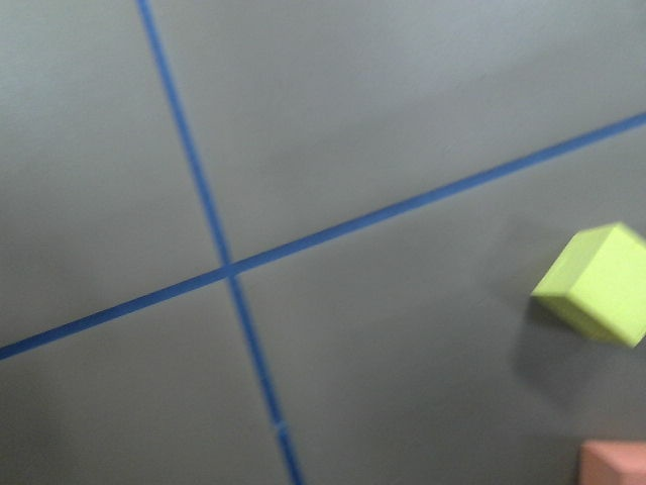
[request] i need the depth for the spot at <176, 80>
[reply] 41.4 cm
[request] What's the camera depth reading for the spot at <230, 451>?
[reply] 38.1 cm
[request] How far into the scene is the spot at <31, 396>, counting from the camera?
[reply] 38.9 cm
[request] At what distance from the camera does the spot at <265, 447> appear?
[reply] 38.1 cm
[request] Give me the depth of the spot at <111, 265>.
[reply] 39.9 cm
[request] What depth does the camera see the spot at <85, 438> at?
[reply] 38.5 cm
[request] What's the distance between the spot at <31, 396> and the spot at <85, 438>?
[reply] 5.7 cm
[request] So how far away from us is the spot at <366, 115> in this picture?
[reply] 40.6 cm
